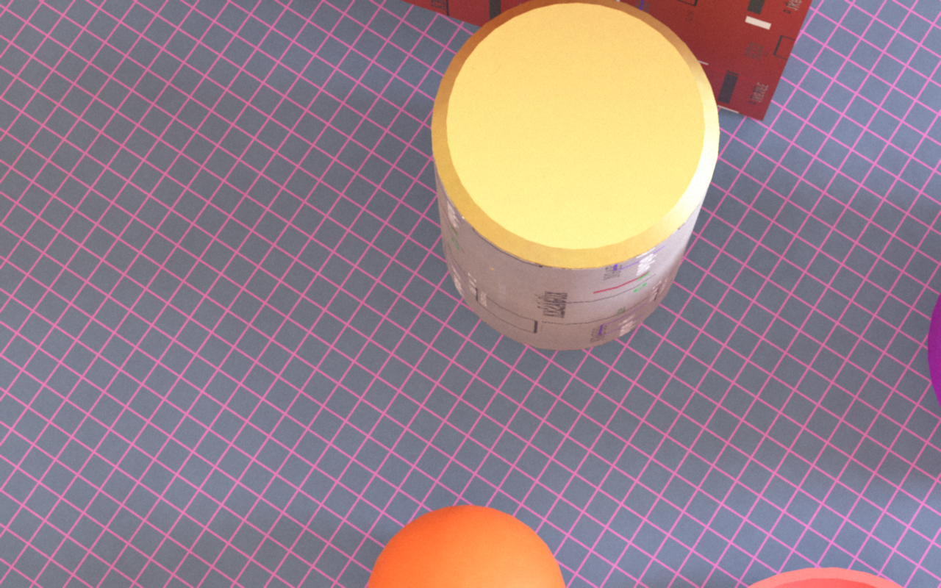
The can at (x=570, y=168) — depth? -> approx. 49.6 centimetres
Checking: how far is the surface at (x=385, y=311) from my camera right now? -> approx. 60.1 centimetres
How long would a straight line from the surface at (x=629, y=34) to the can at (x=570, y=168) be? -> approx. 3.9 centimetres
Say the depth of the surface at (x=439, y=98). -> approx. 50.4 centimetres
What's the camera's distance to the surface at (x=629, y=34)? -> approx. 50.4 centimetres
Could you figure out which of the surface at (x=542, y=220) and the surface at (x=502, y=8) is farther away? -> the surface at (x=502, y=8)
